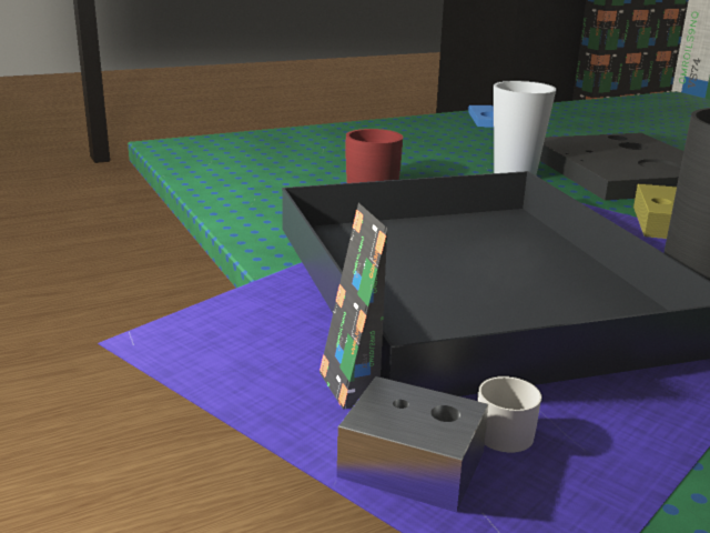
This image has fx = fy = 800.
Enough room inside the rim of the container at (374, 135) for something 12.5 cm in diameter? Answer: No
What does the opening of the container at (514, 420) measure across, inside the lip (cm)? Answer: ~3.6 cm
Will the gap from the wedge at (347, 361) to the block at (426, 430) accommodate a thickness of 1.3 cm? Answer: Yes
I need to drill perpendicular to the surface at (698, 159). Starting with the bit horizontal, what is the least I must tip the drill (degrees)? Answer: ~0 deg
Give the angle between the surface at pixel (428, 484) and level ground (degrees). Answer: ~90 deg
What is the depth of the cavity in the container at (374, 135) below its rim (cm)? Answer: ~5.9 cm
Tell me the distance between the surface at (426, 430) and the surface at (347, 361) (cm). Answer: ~9.6 cm
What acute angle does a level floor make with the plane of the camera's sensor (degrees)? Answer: ~66 deg
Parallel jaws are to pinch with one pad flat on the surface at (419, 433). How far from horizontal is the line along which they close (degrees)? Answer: ~90 deg
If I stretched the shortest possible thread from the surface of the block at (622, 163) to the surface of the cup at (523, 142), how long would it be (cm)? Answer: ~3.6 cm
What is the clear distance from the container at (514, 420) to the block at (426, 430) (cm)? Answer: ~0.6 cm
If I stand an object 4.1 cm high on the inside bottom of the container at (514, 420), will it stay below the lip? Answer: No
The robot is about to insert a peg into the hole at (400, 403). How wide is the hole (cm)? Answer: ~1.0 cm
